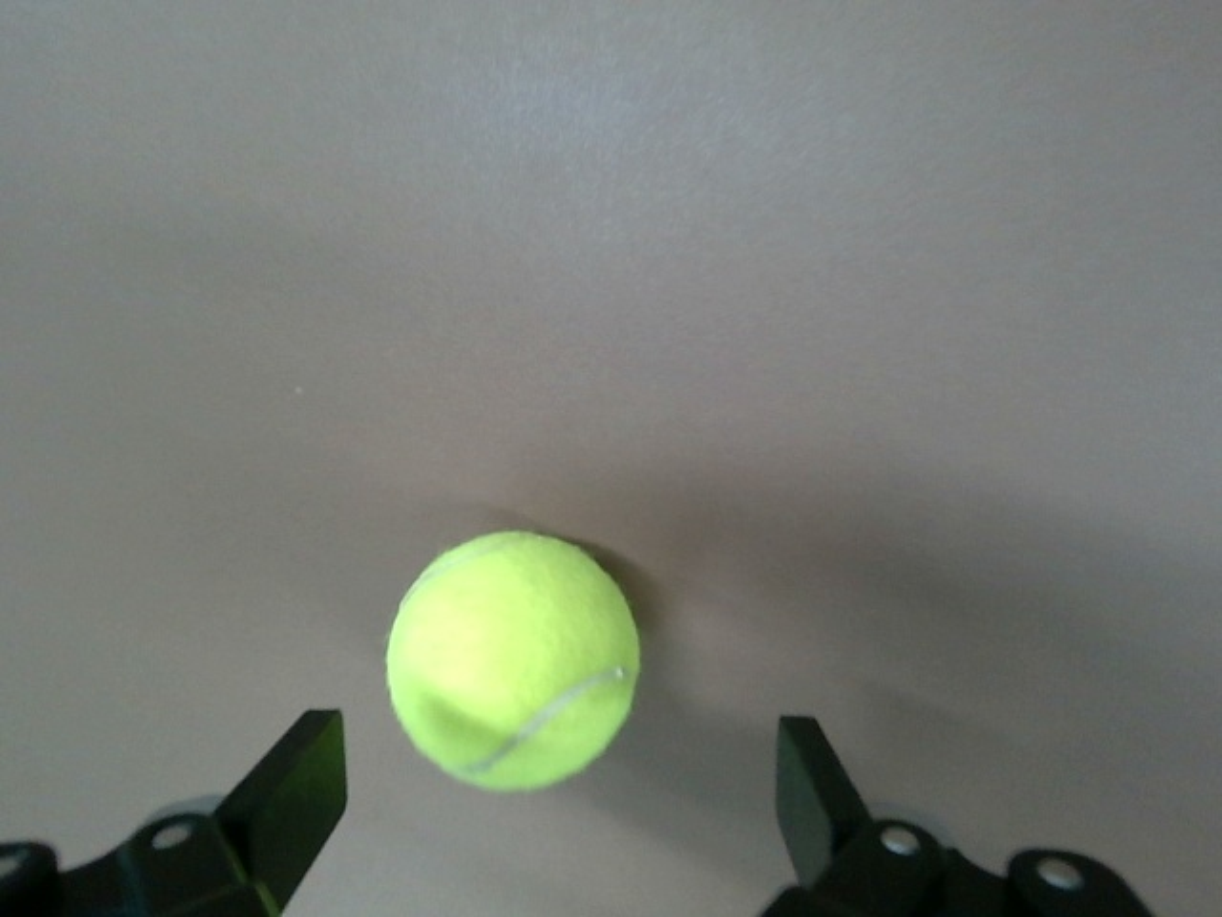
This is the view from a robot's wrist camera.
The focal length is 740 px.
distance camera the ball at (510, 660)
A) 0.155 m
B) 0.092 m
A) 0.155 m
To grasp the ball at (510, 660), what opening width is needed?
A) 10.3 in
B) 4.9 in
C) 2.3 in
C) 2.3 in
